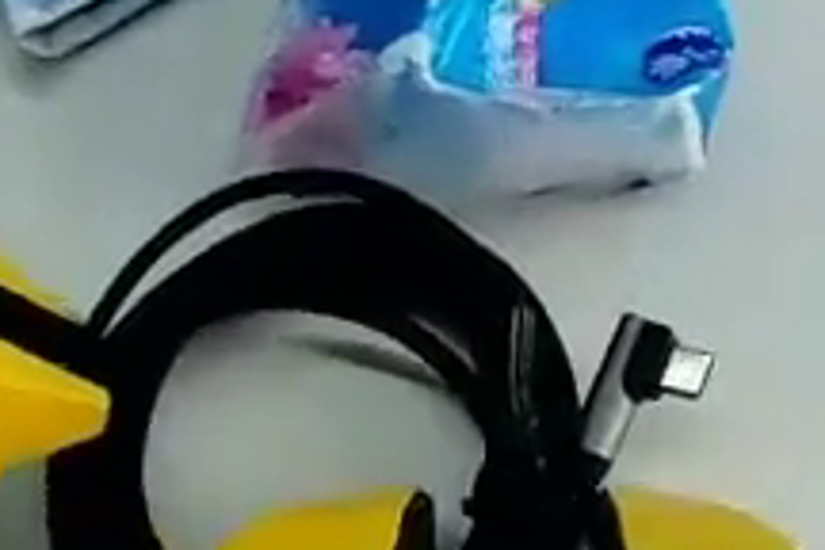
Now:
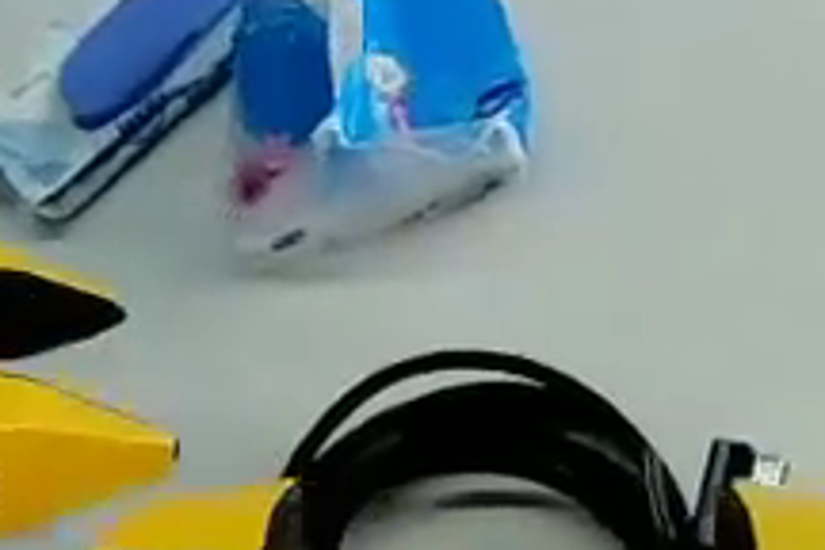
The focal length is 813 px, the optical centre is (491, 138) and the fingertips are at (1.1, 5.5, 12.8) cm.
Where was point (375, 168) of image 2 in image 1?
[470, 121]
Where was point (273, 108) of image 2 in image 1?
out of view
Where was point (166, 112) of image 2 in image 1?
out of view
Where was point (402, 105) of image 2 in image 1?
[535, 27]
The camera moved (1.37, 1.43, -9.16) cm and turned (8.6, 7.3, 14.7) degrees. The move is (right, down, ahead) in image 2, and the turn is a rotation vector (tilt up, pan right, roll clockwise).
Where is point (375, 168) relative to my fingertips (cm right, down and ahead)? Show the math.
Same point in image 1: (470, 121)
Lens distortion: small
Without the rotation = (470, 121) rotated by (-8.6, -7.3, -14.7) degrees = (378, 262)
Disparity in y = 262 − 168 = 94 px
Pixels from centre = 262 − 138 = 124 px
Depth = (focal length × move down − pixels from centre × move ahead) ÷ disparity = (813 × 1.43 − 124 × (-9.16)) ÷ 94 = (1162.59 − (-1135.84)) ÷ 94 = 2298.43 ÷ 94 = 24.5 cm
Right of the camera = (x − centre x) × depth ÷ focal length = (375 − 491) × 24.5 ÷ 813 = -3.5 cm
Down from the camera = (y − centre y) × depth ÷ focal length = (168 − 138) × 24.5 ÷ 813 = 0.9 cm
Offset = (right, down, depth) − fingertips = (-3.5, 0.9, 24.5) − (1.1, 5.5, 12.8) = (-4.6, -4.6, 11.7) cm
If I closed now, would that point be between the fingertips? no
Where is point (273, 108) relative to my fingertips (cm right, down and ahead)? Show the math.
Same point in image 1: out of view, so can't triangulate
Estimated depth ≈ 27.6 cm
Right of the camera ≈ -7.6 cm
Down from the camera ≈ -1.0 cm
Offset = (right, down, depth) − fingertips = (-7.6, -1.0, 27.6) − (1.1, 5.5, 12.8) = (-8.7, -6.5, 14.8) cm
If I closed now, would that point be between the fingertips? no
